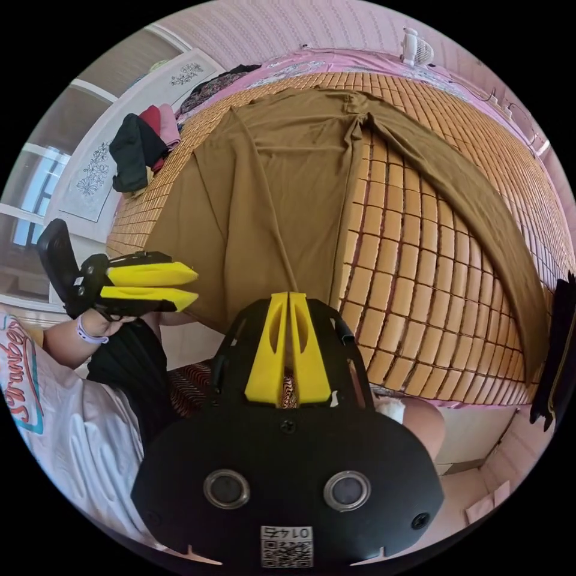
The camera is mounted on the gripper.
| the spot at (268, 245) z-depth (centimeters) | 21 |
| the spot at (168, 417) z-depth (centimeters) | 24 |
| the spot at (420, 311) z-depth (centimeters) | 15 |
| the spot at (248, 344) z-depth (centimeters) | 8 |
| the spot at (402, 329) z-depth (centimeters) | 15 |
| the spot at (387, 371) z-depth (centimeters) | 15 |
